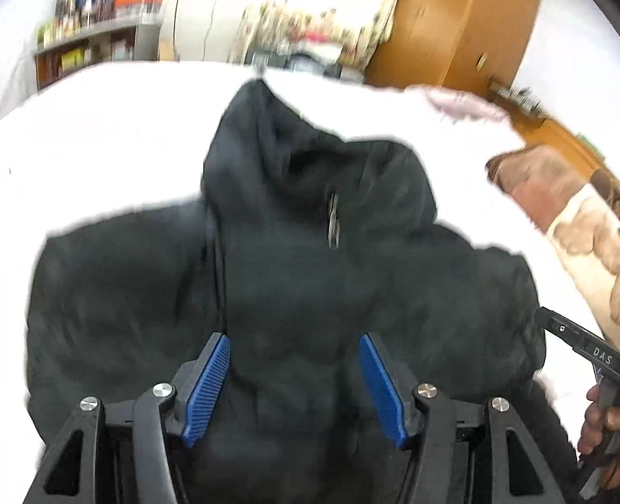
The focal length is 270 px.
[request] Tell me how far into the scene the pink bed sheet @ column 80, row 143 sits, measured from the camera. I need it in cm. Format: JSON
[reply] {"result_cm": 25.8}
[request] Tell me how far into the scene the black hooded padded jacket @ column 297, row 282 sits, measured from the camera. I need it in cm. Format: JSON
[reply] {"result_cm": 15.8}
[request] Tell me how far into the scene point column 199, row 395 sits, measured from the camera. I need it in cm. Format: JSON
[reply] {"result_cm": 7.0}
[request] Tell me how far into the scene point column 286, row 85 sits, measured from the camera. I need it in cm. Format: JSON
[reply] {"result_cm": 69.3}
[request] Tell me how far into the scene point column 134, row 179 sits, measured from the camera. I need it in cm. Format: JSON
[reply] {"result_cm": 24.9}
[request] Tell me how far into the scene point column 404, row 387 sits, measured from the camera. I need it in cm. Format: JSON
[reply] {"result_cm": 7.5}
